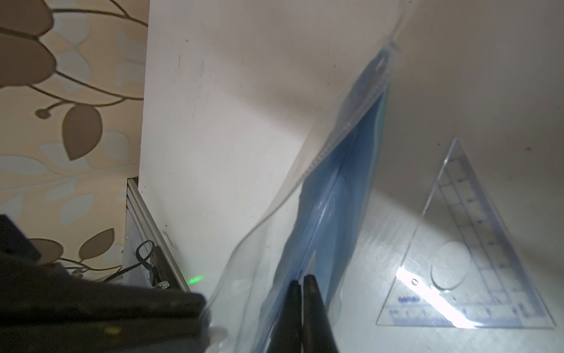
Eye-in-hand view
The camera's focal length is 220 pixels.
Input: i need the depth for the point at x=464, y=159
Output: approx. 0.097 m
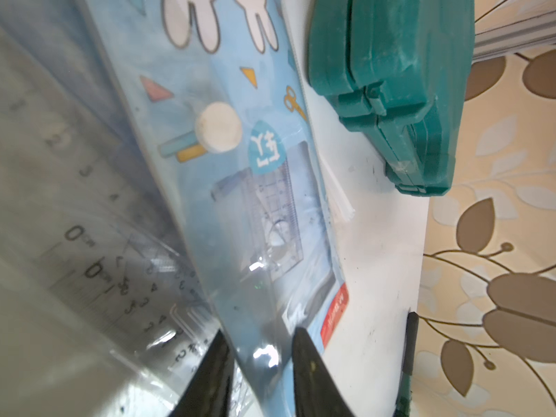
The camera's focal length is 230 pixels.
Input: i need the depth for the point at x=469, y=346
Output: approx. 0.532 m
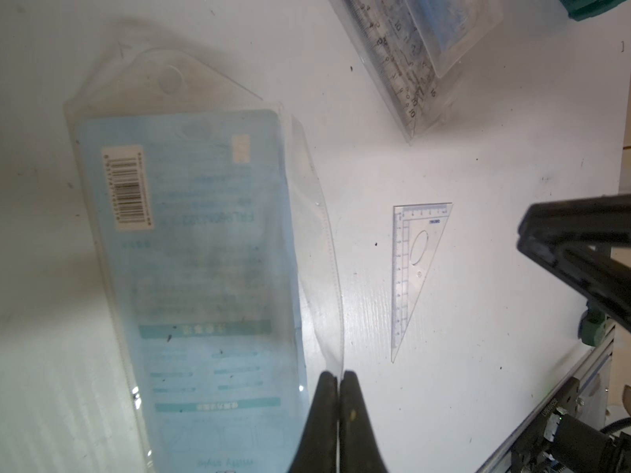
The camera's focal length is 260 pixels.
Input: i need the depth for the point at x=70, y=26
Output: approx. 0.108 m
